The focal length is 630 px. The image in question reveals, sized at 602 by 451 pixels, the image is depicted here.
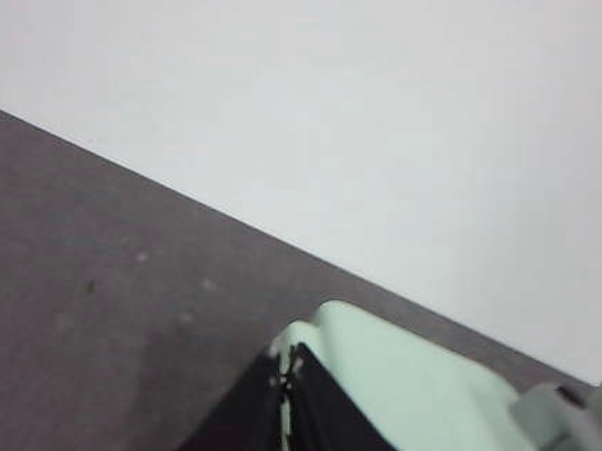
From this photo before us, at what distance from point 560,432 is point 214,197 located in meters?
0.470

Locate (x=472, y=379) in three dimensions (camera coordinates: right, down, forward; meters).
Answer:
(0.118, 0.106, 0.443)

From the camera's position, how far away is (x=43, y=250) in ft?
1.567

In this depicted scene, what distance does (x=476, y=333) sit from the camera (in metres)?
0.837

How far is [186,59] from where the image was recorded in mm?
684

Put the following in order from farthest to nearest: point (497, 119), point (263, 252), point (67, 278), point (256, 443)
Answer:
point (497, 119) → point (263, 252) → point (67, 278) → point (256, 443)

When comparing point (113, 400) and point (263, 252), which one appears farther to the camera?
point (263, 252)

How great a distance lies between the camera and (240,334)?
521 millimetres

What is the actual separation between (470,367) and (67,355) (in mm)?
274

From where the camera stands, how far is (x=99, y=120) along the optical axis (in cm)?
69.7

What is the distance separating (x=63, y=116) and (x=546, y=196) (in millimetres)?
580

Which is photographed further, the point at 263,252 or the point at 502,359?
the point at 502,359

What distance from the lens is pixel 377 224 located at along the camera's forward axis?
0.785m

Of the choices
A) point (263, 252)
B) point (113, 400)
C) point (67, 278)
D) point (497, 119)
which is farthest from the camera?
point (497, 119)

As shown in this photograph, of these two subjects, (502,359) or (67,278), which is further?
(502,359)

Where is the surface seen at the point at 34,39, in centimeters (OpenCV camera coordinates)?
(-28.0, -19.5, 65.8)

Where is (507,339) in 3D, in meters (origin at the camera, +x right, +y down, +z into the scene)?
(0.277, 0.154, 0.865)

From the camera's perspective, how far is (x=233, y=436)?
0.086 meters

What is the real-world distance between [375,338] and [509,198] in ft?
1.439

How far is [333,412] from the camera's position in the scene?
0.092m

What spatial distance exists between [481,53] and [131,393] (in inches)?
21.22

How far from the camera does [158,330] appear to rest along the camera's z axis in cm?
46.3

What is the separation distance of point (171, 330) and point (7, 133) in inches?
12.22
